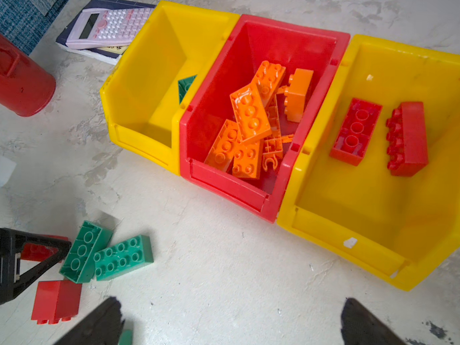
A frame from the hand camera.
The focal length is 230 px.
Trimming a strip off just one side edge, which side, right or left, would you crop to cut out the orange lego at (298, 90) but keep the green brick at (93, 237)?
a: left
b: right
b: right
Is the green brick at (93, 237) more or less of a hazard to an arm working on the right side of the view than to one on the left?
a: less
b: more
a: less
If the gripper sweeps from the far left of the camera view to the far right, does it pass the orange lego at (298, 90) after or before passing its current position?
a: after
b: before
a: after
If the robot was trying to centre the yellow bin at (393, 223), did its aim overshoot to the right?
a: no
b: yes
a: no
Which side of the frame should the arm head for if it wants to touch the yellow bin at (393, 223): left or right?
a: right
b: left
a: right
